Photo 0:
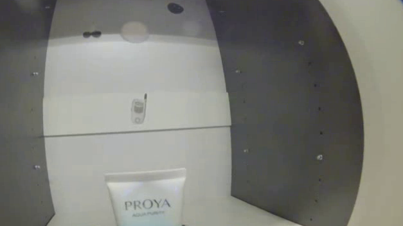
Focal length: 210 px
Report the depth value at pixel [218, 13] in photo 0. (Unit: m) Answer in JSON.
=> {"value_m": 0.452}
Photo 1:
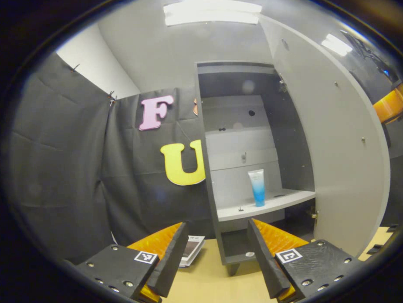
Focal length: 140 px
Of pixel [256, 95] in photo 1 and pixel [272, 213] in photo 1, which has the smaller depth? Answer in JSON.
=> {"value": "pixel [272, 213] in photo 1"}
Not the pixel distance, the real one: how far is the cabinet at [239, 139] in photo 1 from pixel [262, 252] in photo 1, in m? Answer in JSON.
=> {"value_m": 0.713}
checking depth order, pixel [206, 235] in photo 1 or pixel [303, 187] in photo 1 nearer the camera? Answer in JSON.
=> {"value": "pixel [303, 187] in photo 1"}
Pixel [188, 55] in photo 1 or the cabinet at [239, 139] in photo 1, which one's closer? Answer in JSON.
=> {"value": "cabinet at [239, 139] in photo 1"}
